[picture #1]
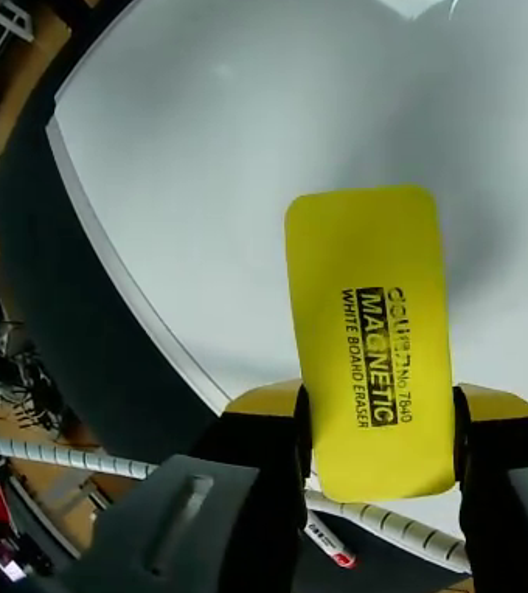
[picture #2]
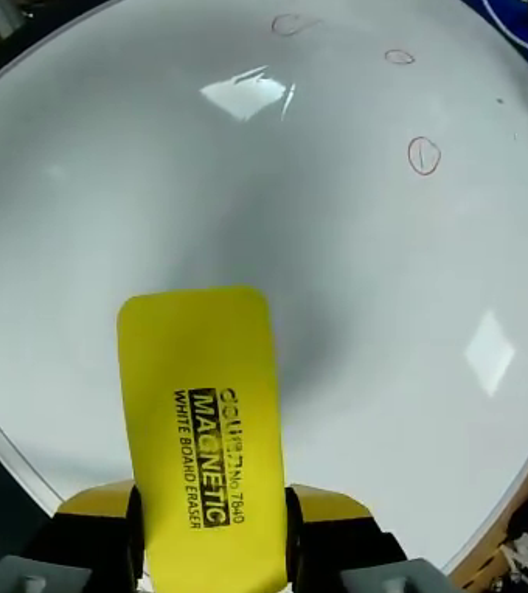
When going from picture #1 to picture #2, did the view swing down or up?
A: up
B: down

A

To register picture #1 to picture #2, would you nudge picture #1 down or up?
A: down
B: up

A

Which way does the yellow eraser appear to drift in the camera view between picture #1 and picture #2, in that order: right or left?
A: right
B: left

B

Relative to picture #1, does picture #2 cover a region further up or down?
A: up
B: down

A

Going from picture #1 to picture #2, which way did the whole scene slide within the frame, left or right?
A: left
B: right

A

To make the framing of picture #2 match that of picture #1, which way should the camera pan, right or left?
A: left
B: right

A

